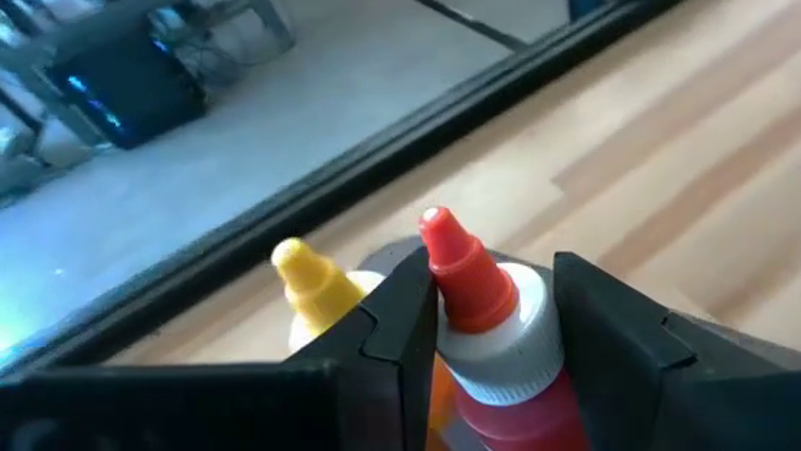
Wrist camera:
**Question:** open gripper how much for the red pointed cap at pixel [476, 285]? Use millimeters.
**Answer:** 11

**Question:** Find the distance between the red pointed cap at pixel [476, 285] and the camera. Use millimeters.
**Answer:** 89

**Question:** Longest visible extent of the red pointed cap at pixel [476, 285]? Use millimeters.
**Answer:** 24

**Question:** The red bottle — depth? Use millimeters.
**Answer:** 89

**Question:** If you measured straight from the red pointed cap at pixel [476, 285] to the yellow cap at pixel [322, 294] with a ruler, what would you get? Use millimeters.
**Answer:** 30

